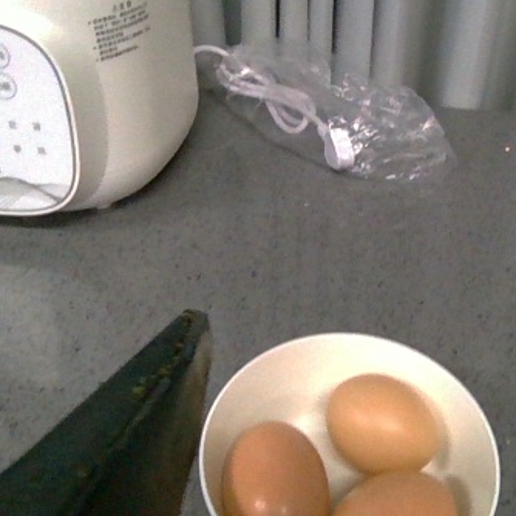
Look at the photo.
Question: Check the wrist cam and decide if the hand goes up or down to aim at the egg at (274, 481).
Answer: down

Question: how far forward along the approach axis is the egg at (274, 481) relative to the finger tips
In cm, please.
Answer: 7.2 centimetres

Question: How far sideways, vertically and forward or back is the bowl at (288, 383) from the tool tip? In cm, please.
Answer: 2.9 centimetres left, 15.2 centimetres down, 12.8 centimetres forward

